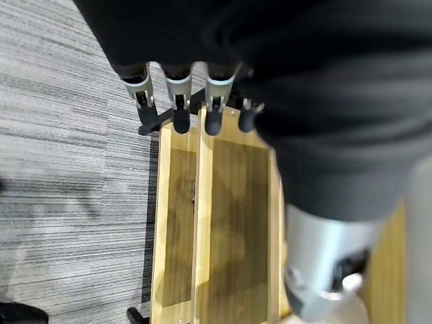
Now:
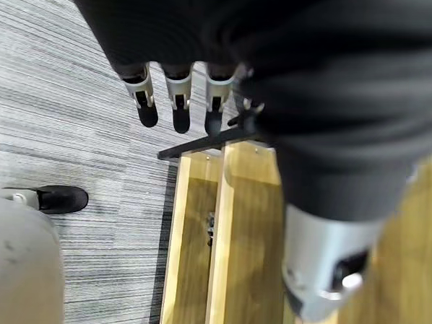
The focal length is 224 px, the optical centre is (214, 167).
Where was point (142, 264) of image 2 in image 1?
[131, 238]
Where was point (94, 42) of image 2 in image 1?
[63, 16]
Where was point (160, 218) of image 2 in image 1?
[145, 193]
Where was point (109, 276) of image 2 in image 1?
[98, 251]
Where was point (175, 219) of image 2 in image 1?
[159, 192]
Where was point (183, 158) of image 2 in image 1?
[163, 130]
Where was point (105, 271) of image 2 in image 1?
[93, 247]
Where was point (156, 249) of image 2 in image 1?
[144, 223]
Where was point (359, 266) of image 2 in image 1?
on the gripper
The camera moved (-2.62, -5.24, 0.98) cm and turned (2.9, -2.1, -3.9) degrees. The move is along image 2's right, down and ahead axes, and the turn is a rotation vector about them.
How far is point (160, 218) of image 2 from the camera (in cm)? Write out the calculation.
In image 1: (145, 193)
Lens distortion: small
Corrected for the turn = (145, 193) rotated by (-2.9, 2.1, 3.9) degrees = (151, 200)
Shift in y = 200 − 218 = -18 px
Pixels from centre = 200 − 167 = 33 px
Depth = (focal length × move down − pixels from centre × move ahead) ÷ shift = (224 × (-5.24) − 33 × 0.98) ÷ (-18) = (-1173.76 − 32.34) ÷ (-18) = -1206.1 ÷ (-18) = 67.0 cm
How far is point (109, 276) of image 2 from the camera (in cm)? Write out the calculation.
In image 1: (98, 251)
Lens distortion: small
Corrected for the turn = (98, 251) rotated by (-2.9, 2.1, 3.9) degrees = (100, 255)
Shift in y = 255 − 276 = -21 px
Pixels from centre = 255 − 167 = 88 px
Depth = (focal length × move down − pixels from centre × move ahead) ÷ shift = (224 × (-5.24) − 88 × 0.98) ÷ (-21) = (-1173.76 − 86.24) ÷ (-21) = -1260 ÷ (-21) = 60.0 cm
